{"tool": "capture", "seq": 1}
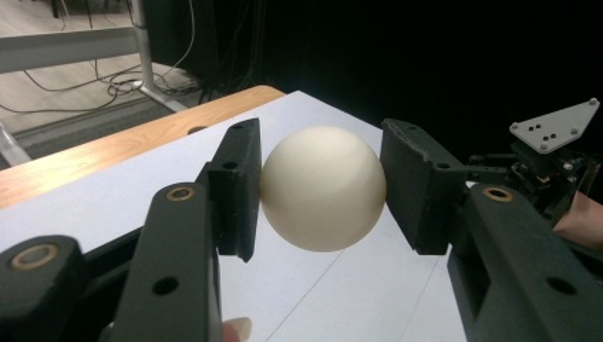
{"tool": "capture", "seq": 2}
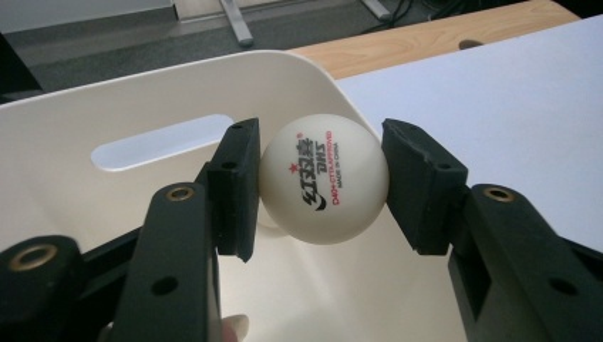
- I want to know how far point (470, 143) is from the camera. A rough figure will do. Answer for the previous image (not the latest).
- About 102 cm.
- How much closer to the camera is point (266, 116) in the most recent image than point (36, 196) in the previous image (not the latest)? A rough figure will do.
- 15 cm.
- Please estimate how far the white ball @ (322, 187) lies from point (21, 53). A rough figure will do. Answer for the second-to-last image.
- About 188 cm.
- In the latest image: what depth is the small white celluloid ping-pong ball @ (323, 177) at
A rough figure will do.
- About 10 cm.
